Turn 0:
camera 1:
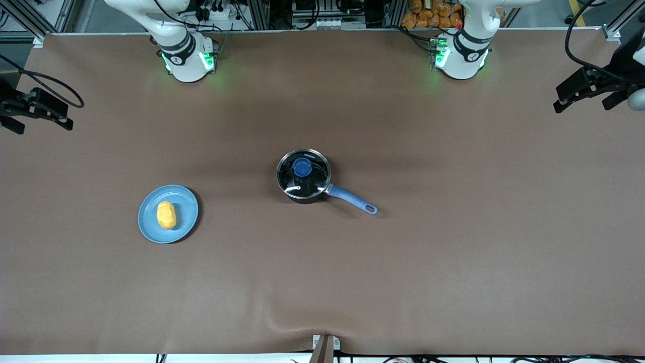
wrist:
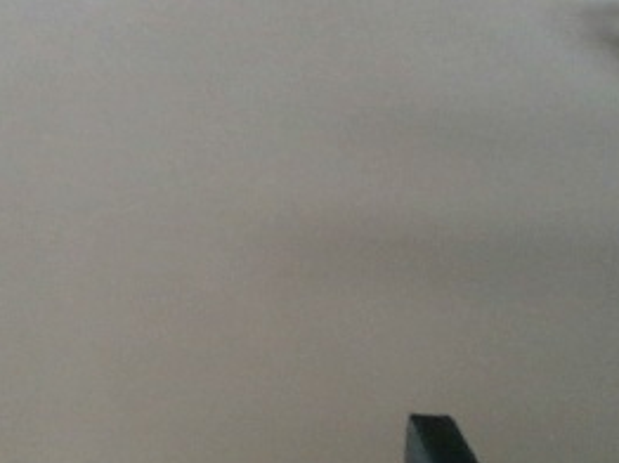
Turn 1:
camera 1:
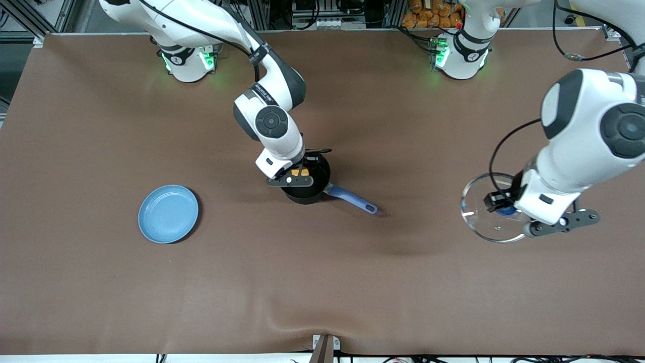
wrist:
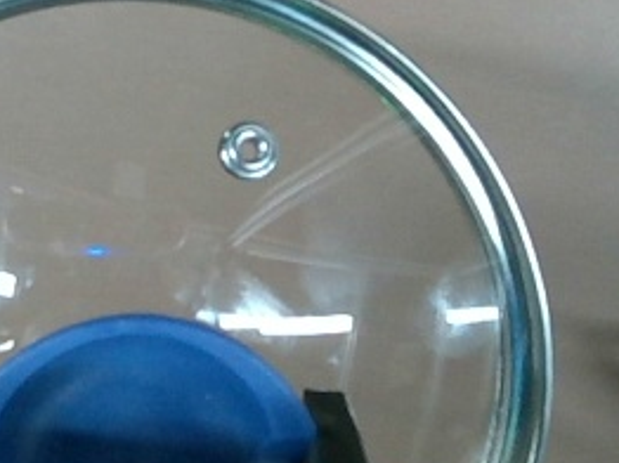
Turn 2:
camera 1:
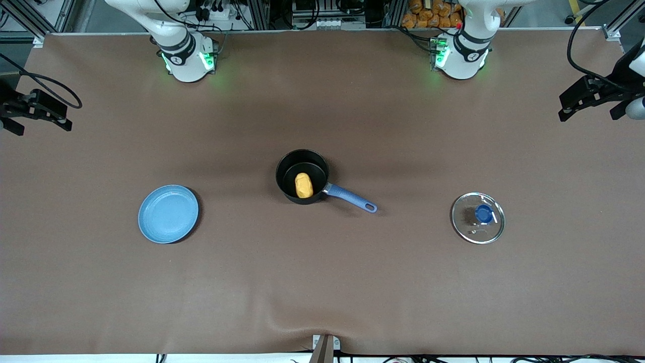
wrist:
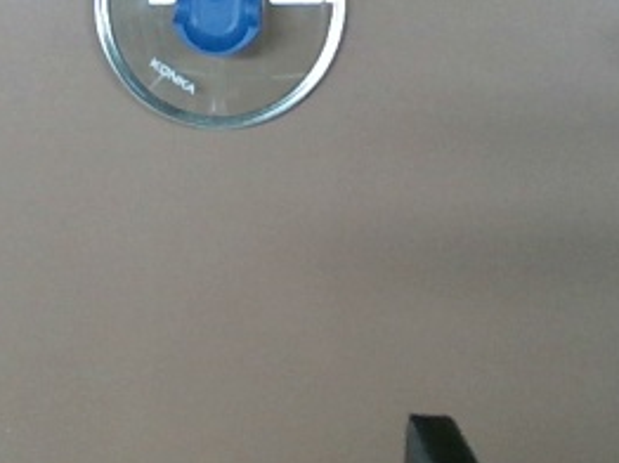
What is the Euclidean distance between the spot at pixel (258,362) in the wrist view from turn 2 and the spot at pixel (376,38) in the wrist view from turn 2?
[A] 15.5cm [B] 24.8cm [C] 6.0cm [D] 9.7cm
B
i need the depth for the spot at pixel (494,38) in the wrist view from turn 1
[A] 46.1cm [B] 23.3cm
A
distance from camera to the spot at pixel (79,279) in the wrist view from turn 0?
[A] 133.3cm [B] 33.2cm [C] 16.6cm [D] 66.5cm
D
